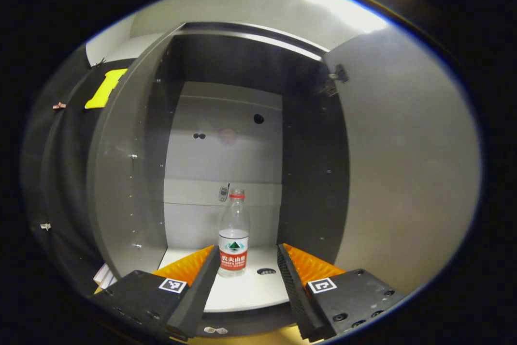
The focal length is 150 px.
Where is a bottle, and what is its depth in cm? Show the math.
Pixel: (233, 232)
Opposite edges: (218, 232), (249, 232)
Size in pixels = 249 − 218 = 31 px
Real size ≈ 6.1 cm
Distance = focal length × real size / size in pixels = 150 × 6.1 / 31 = 29.5 cm
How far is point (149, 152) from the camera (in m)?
0.260
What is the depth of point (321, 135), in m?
0.307
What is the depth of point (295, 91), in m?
0.400
